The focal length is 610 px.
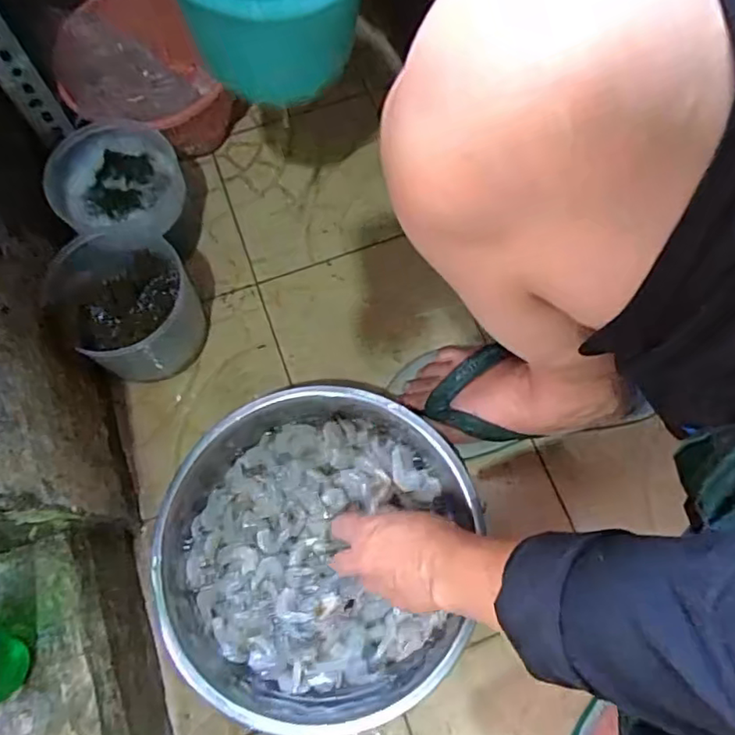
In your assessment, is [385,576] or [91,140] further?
[91,140]

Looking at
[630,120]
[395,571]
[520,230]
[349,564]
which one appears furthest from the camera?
[349,564]

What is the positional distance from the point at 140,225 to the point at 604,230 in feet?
1.602

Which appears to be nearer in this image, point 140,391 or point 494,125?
point 494,125

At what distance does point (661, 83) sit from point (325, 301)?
0.482m

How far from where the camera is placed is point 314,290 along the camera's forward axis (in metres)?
0.658

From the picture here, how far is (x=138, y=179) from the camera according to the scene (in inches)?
24.49

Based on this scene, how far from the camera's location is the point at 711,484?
1.031 feet

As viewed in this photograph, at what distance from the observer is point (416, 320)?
24.98 inches

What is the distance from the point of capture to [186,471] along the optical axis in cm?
51.6

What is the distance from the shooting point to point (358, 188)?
0.692m

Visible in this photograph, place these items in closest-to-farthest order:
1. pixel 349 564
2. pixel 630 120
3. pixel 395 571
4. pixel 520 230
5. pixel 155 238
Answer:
pixel 630 120
pixel 520 230
pixel 395 571
pixel 349 564
pixel 155 238

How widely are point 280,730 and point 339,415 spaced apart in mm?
254

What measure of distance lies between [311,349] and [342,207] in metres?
0.170

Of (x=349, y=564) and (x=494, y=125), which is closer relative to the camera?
(x=494, y=125)

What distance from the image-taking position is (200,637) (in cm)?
51.1

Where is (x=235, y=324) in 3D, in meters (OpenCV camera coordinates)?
(-0.139, -0.046, 0.645)

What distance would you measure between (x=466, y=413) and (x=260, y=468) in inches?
7.62

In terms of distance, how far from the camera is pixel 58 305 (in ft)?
1.694

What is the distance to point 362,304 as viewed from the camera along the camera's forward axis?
2.118ft

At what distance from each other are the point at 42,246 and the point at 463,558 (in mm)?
475

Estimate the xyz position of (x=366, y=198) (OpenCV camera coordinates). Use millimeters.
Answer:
(-1, -189, 686)

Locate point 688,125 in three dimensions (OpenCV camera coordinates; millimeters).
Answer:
(102, -77, 195)
